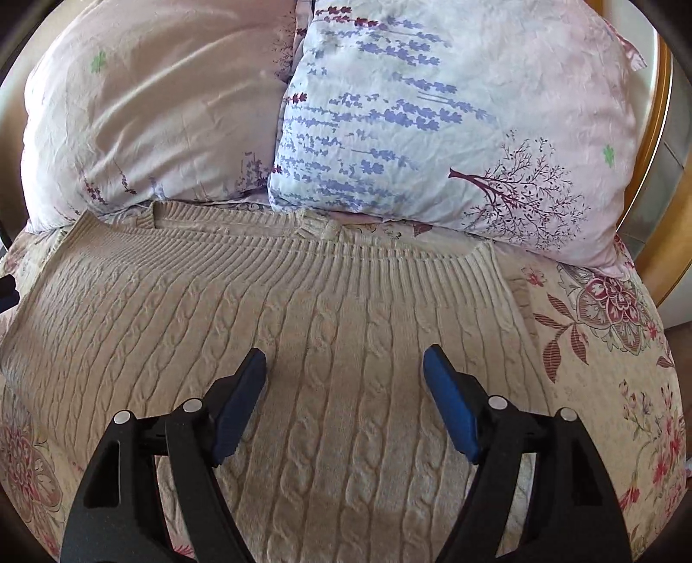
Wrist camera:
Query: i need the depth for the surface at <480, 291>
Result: 16.3 centimeters
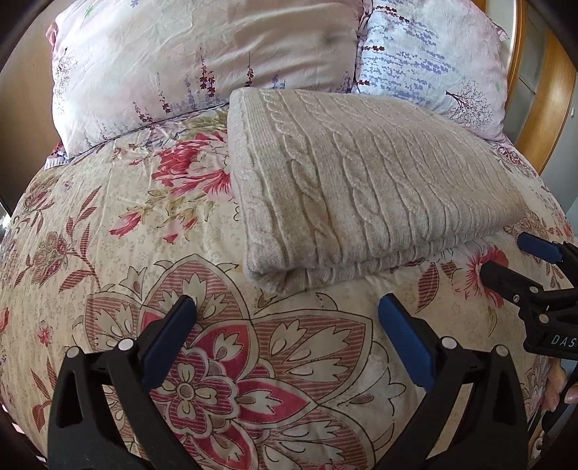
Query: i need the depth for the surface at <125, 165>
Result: 19.4 centimeters
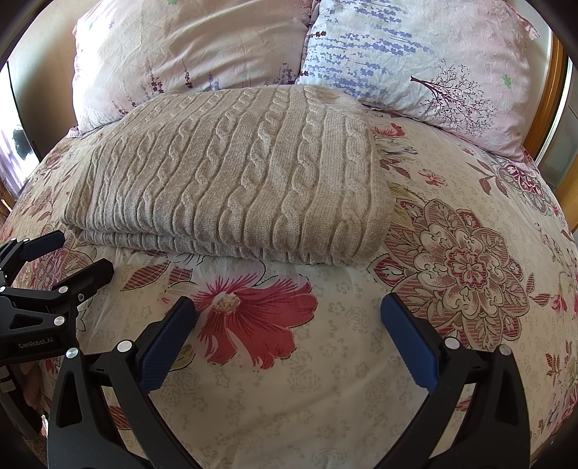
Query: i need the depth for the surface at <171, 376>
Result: 8.3 centimeters
